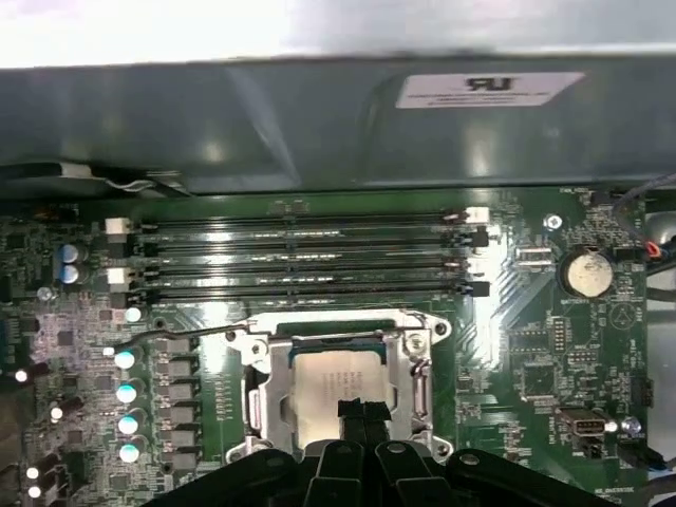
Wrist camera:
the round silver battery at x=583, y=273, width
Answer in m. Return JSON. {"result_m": 0.020}
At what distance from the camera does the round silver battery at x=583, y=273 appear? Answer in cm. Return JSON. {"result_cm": 18.6}
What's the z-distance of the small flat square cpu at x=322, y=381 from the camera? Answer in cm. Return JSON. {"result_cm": 18.3}
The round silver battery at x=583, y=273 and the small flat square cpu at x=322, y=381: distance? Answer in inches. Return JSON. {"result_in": 5.0}
